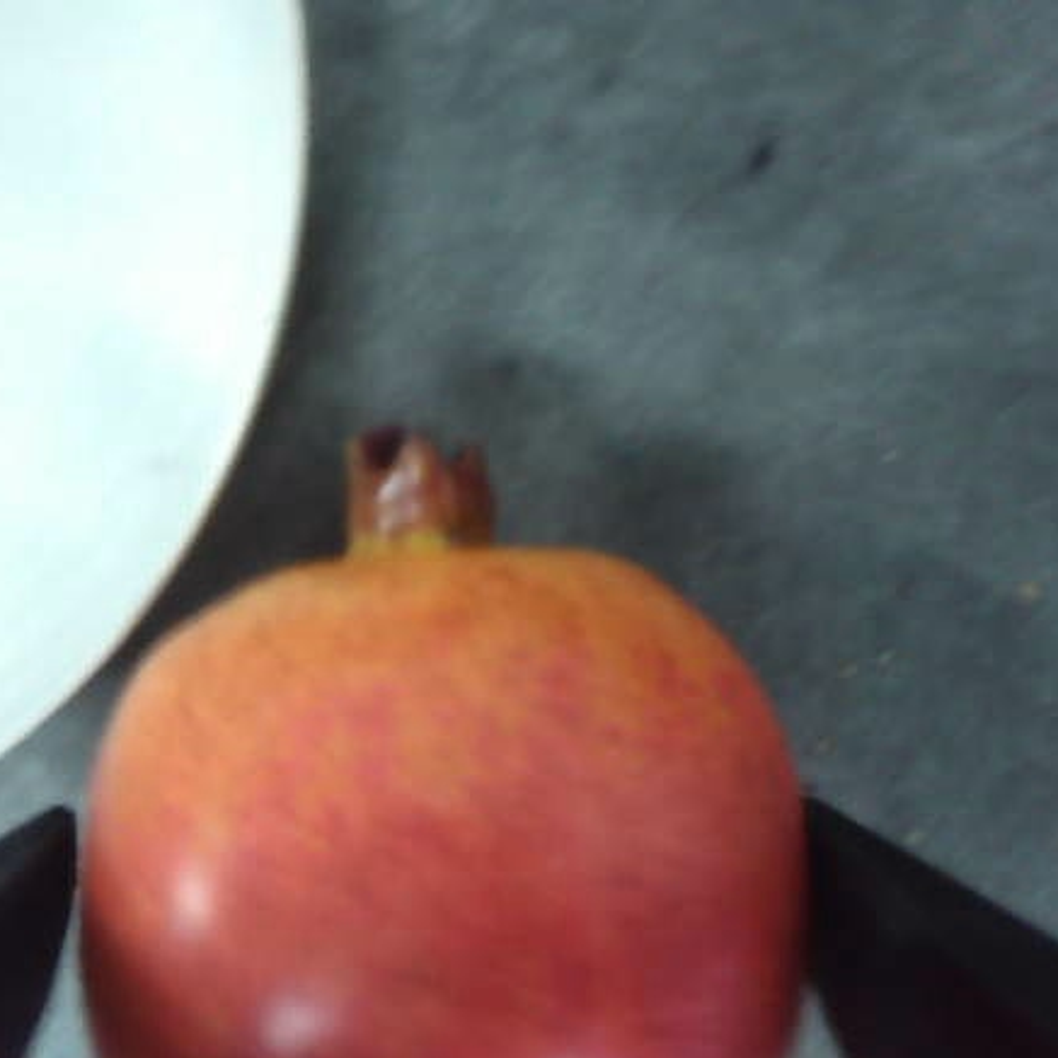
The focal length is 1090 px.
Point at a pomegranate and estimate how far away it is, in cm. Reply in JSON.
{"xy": [446, 846], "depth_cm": 8.6}
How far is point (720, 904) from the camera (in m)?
0.091
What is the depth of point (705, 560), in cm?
15.0
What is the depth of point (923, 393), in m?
0.145
